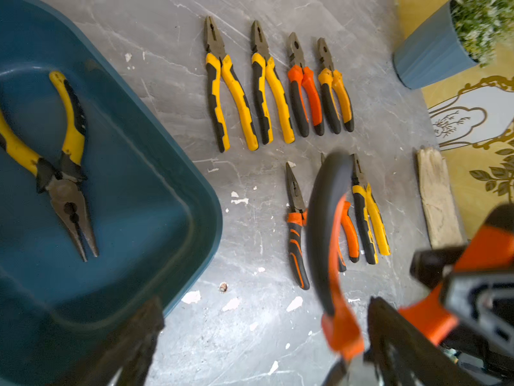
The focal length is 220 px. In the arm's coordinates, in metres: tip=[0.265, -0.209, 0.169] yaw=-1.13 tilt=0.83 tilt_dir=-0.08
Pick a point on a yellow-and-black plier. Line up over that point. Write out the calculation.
Yellow-and-black plier: at (366, 208)
Going straight down, the gripper lands at: (191, 267)
Error right in the picture ≈ 0.285 m
Error up in the picture ≈ 0.076 m
Picture right, in the arm's axes = (cos(yaw), sin(yaw)) = (cos(-1.13), sin(-1.13)) = (0.427, -0.904)
Picture up, in the arm's axes = (-sin(yaw), cos(yaw)) = (0.904, 0.427)
Move = error right × picture right + error up × picture up = 0.285 × (0.427, -0.904) + 0.076 × (0.904, 0.427) = (0.190, -0.225) m
New position = tip + move = (0.265, -0.209) + (0.190, -0.225) = (0.455, -0.434) m
Distance to move = √(0.190² + (-0.225)²) = 0.294 m
Lined up to begin with (within 0.02 m)? 0.294 ≥ 0.02, so no
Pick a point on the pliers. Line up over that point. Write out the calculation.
Pliers: at (60, 180)
Going straight down, the gripper lands at: (191, 267)
Error right in the picture ≈ -0.117 m
Error up in the picture ≈ 0.074 m
Picture right, in the arm's axes = (cos(yaw), sin(yaw)) = (cos(-1.13), sin(-1.13)) = (0.427, -0.904)
Picture up, in the arm's axes = (-sin(yaw), cos(yaw)) = (0.904, 0.427)
Move = error right × picture right + error up × picture up = -0.117 × (0.427, -0.904) + 0.074 × (0.904, 0.427) = (0.017, 0.137) m
New position = tip + move = (0.265, -0.209) + (0.017, 0.137) = (0.282, -0.072) m
Distance to move = √(0.017² + 0.137²) = 0.138 m
Lined up to begin with (within 0.02 m)? 0.138 ≥ 0.02, so no
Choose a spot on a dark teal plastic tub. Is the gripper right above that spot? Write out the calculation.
Dark teal plastic tub: at (39, 304)
Going straight down, the gripper lands at: (191, 267)
Error right in the picture ≈ -0.118 m
Error up in the picture ≈ -0.020 m
Picture right, in the arm's axes = (cos(yaw), sin(yaw)) = (cos(-1.13), sin(-1.13)) = (0.427, -0.904)
Picture up, in the arm's axes = (-sin(yaw), cos(yaw)) = (0.904, 0.427)
Move = error right × picture right + error up × picture up = -0.118 × (0.427, -0.904) + (-0.020) × (0.904, 0.427) = (-0.068, 0.098) m
New position = tip + move = (0.265, -0.209) + (-0.068, 0.098) = (0.197, -0.111) m
Distance to move = √((-0.068)² + 0.098²) = 0.119 m
Lined up (within 0.02 m)? 0.119 ≥ 0.02, so no
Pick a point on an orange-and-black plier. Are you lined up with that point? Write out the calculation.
Orange-and-black plier: at (300, 73)
Going straight down, the gripper lands at: (191, 267)
Error right in the picture ≈ 0.142 m
Error up in the picture ≈ 0.264 m
Picture right, in the arm's axes = (cos(yaw), sin(yaw)) = (cos(-1.13), sin(-1.13)) = (0.427, -0.904)
Picture up, in the arm's axes = (-sin(yaw), cos(yaw)) = (0.904, 0.427)
Move = error right × picture right + error up × picture up = 0.142 × (0.427, -0.904) + 0.264 × (0.904, 0.427) = (0.299, -0.016) m
New position = tip + move = (0.265, -0.209) + (0.299, -0.016) = (0.564, -0.225) m
Distance to move = √(0.299² + (-0.016)²) = 0.299 m
Lined up (within 0.02 m)? 0.299 ≥ 0.02, so no
